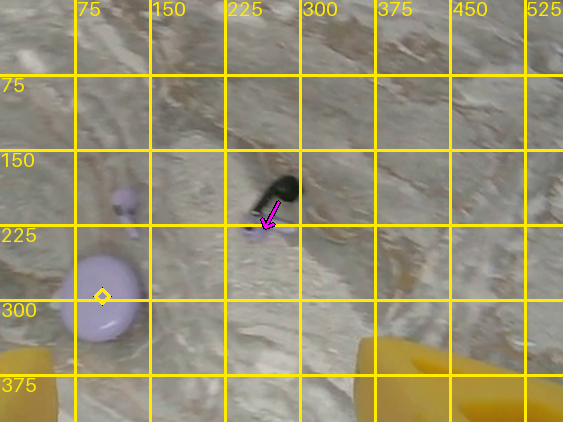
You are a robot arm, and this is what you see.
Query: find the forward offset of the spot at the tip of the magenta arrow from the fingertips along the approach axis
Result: 8.9 in from the fingertips.
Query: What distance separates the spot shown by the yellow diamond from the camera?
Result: It's 13.7 in away.
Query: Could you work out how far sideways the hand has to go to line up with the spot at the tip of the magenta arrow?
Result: It comes to 1.5 in right.
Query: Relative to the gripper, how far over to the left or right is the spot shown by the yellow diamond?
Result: Something like 2.2 in left.
